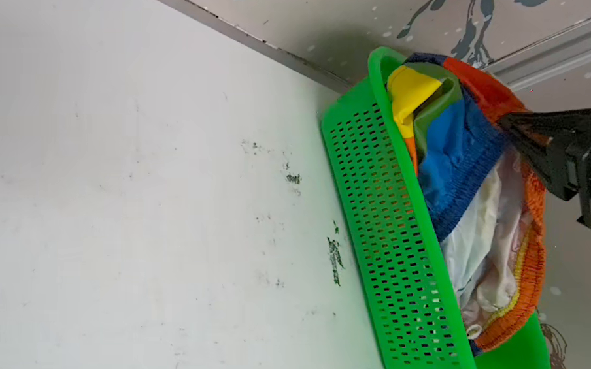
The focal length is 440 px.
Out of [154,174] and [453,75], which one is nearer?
[154,174]

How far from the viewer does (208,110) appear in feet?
1.31

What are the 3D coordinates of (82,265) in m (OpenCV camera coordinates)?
(-0.133, 0.048, 0.256)

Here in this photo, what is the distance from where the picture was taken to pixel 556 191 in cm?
46.1

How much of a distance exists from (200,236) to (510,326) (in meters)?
0.40

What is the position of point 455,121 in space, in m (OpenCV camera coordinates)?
(0.148, -0.061, 0.482)

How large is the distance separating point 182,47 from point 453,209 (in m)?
0.30

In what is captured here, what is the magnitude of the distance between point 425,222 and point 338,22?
0.881 ft

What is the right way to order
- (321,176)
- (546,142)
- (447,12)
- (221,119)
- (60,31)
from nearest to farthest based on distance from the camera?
(60,31), (221,119), (546,142), (321,176), (447,12)

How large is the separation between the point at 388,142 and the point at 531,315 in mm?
298

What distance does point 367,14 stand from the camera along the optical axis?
58.5 cm

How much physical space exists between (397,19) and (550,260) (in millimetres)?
381

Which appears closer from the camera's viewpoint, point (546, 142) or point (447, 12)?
point (546, 142)

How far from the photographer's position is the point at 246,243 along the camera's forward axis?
0.39 meters

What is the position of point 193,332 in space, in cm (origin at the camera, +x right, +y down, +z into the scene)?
(-7.5, 9.8, 31.7)

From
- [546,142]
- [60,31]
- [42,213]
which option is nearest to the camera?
[42,213]

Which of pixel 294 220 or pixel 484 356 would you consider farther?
pixel 484 356

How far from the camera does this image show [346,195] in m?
0.53

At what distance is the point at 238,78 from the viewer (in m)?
0.46

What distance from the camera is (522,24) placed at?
2.253ft

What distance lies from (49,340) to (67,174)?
0.10 m

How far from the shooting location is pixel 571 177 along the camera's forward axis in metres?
0.43

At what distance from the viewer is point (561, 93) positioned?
2.436ft
